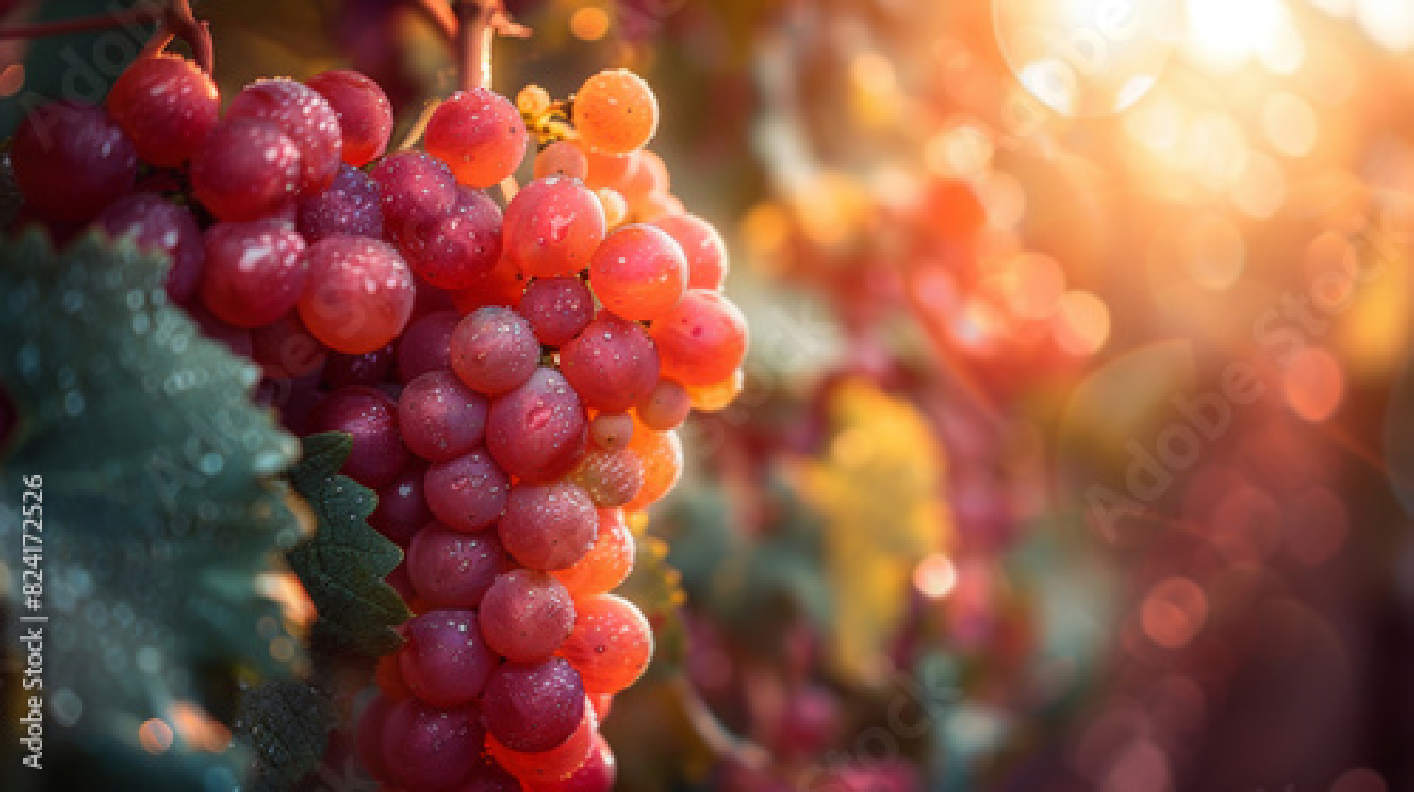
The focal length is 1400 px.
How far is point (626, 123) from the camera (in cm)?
24.0
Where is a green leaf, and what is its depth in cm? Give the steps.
Pixel: (346, 555)
Edges: (320, 437), (366, 654)
Apparent size = sqrt((366 - 320)^2 + (654 - 437)^2) = 222 px
True size: about 3.3 cm
Depth = focal length * true size / apparent size = 1400 * 3.3 / 222 = 20.8 cm
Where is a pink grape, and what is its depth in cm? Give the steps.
Pixel: (72, 162)
Edges: (15, 145), (134, 176)
Apparent size = sqrt((134 - 15)^2 + (176 - 145)^2) = 123 px
True size: about 1.6 cm
Depth = focal length * true size / apparent size = 1400 * 1.6 / 123 = 18.2 cm
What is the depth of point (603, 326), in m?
0.23
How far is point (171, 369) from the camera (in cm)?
17.7
